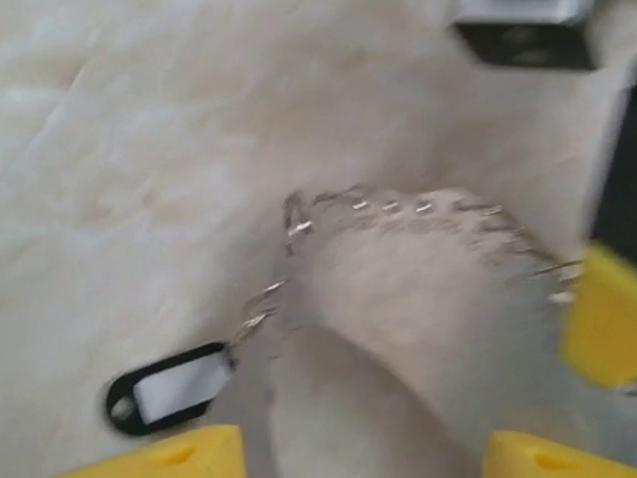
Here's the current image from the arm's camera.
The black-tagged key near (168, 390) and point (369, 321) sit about 8.1 cm from each other.
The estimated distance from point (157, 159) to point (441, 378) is 16.1 cm.
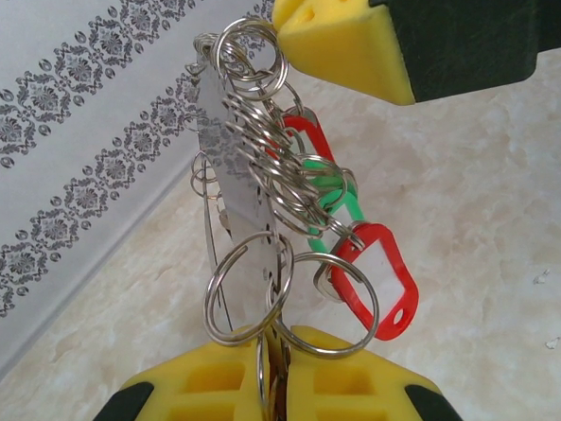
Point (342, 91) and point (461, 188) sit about 26.8 cm from each other.
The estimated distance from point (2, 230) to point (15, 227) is 1.5 cm.
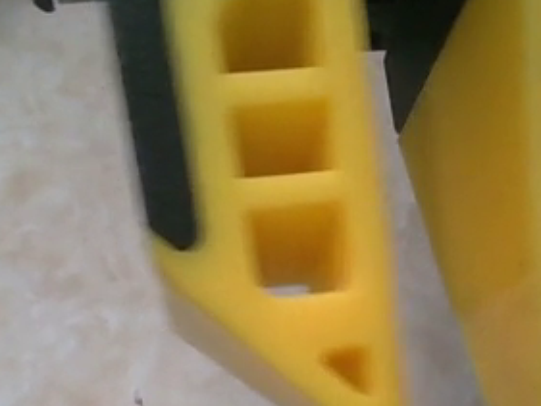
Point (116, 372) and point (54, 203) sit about 10.0 cm from each other.
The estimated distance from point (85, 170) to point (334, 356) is 33.2 cm.
